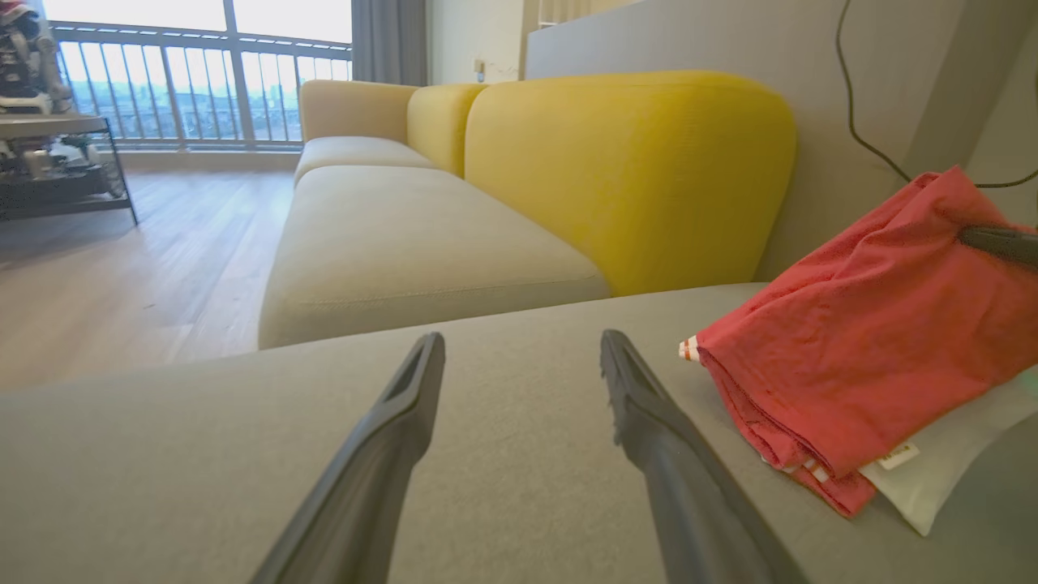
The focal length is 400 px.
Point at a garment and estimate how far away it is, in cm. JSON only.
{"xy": [876, 325], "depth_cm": 25.3}
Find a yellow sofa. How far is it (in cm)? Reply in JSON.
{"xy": [633, 163], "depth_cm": 70.4}
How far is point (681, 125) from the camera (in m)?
0.631
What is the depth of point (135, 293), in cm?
118.4
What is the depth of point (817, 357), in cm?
26.5
